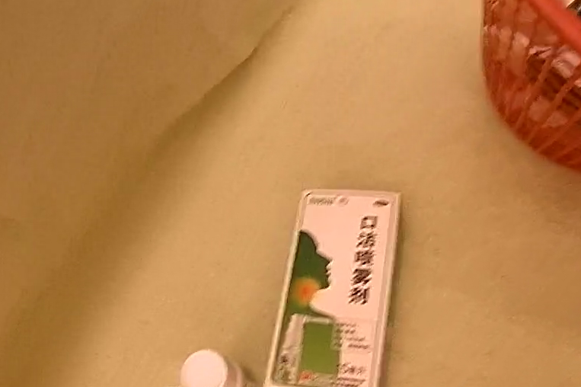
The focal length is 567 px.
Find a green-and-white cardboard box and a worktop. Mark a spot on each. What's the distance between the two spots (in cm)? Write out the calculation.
Green-and-white cardboard box: at (335, 306), depth ≈ 26.2 cm
Worktop: at (21, 121), depth ≈ 22.8 cm
Offset across the image ≈ 16.6 cm
Depth offset = 26.2 - 22.8 = 3.4 cm
Straight-line distance = sqrt(offset across the image^2 + depth offset^2) = sqrt(16.6^2 + 3.4^2) = 16.9 cm
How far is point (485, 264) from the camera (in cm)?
28.8
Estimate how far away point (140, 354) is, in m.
0.305
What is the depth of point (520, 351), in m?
0.262
